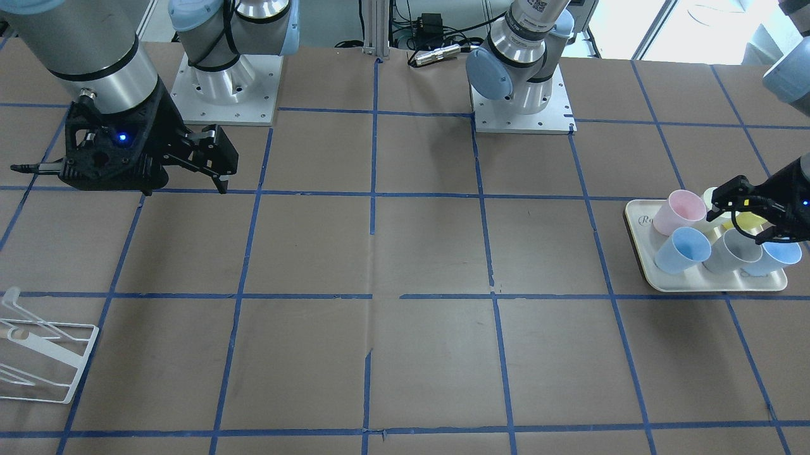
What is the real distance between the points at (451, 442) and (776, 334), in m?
0.668
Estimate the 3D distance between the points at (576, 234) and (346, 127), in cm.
57.9
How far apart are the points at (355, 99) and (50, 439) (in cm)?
89.3
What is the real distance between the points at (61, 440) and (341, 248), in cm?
55.2
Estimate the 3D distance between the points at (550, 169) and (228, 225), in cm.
72.7
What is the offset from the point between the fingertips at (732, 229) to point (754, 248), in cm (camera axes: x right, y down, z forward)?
10.5, 3.8, 8.4
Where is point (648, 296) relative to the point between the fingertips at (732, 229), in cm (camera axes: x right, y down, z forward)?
-9.4, 13.3, 9.9
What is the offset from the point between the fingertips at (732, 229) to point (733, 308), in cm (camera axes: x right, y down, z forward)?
7.0, 15.6, 9.4
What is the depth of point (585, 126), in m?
1.100
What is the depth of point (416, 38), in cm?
224.2
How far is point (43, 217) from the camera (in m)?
0.907
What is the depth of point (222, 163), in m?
0.501
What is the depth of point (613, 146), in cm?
107.9
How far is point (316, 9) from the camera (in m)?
2.333
